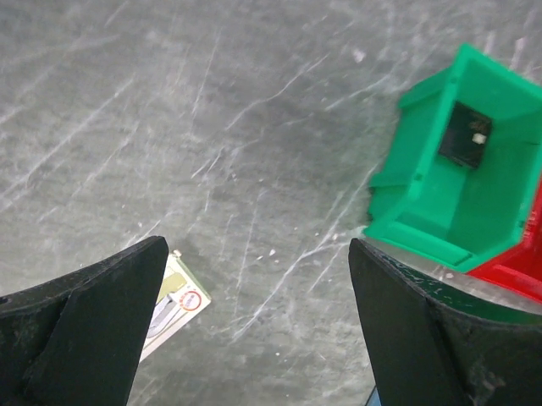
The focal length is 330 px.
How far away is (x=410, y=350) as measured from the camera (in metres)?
0.091

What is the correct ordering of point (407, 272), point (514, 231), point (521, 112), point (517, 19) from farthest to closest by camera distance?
1. point (517, 19)
2. point (521, 112)
3. point (514, 231)
4. point (407, 272)

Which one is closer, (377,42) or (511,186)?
(511,186)

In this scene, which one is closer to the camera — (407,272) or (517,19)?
(407,272)

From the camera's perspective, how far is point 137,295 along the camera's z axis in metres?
0.125

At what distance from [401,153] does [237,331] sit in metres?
0.236

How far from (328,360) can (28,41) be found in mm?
408

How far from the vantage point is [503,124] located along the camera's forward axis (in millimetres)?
347

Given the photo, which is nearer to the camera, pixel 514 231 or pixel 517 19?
pixel 514 231

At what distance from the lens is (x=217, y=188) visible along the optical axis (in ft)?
1.038

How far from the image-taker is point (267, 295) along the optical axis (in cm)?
32.7

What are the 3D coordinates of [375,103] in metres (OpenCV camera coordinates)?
(0.111, -0.107, 0.348)

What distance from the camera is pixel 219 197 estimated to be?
31.7 centimetres

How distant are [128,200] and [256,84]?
0.164m

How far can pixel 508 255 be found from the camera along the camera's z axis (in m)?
0.317

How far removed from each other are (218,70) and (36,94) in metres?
0.160

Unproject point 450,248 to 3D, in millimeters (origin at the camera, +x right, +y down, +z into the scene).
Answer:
(174, 41, 316)

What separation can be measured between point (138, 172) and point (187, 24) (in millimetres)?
146

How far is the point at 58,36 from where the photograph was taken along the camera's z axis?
28.7 centimetres

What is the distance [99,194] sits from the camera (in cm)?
29.5

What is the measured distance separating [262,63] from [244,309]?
24.2 centimetres

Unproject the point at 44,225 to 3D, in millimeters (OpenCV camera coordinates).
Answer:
(-197, 18, 287)

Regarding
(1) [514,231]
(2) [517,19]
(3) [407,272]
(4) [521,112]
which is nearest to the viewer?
(3) [407,272]
